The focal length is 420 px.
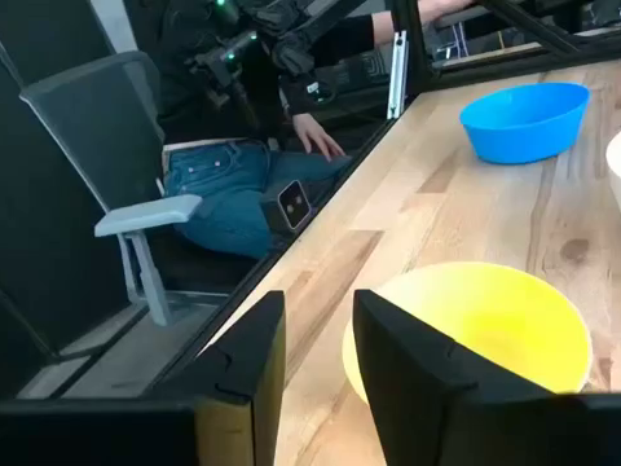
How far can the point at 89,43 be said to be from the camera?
5.462ft

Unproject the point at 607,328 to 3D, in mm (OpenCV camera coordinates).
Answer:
(175, 56, 260)

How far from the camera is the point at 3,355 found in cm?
139.2

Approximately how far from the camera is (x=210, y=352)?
0.229 feet

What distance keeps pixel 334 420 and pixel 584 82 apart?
1.814 ft

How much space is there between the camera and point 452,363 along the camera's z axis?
0.068 m

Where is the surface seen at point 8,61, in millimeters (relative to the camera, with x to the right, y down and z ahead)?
(-1077, -611, 1407)

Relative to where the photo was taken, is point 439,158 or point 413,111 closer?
point 439,158

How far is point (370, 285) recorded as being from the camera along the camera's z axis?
0.357 metres

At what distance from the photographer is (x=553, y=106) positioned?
477 mm

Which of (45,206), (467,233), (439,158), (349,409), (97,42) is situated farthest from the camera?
(97,42)

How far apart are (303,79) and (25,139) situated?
1179 mm

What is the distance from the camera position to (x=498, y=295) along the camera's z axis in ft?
0.845

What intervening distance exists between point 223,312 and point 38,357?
4.896 feet

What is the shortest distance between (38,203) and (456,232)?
1585mm

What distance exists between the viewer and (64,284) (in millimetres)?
1551

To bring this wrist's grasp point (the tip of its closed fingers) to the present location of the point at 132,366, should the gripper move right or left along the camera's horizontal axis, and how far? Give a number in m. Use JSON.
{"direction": "left", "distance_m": 0.603}

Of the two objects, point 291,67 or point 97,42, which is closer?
point 291,67

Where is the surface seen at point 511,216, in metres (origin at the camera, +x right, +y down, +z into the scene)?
(0.174, -0.014, 0.377)

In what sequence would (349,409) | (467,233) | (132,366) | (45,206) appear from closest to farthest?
(349,409) < (467,233) < (132,366) < (45,206)

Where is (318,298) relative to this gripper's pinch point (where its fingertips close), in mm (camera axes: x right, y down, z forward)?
(4, 37, 253)

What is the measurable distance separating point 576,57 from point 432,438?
2.395 feet

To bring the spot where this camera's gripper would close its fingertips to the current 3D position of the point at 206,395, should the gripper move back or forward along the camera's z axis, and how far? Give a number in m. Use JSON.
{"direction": "back", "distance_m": 0.053}

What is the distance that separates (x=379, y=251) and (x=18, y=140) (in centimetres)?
156.7

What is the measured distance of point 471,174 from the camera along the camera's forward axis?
460mm

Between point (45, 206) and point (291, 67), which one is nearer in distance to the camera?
point (291, 67)

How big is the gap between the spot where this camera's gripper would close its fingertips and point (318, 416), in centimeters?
18.5
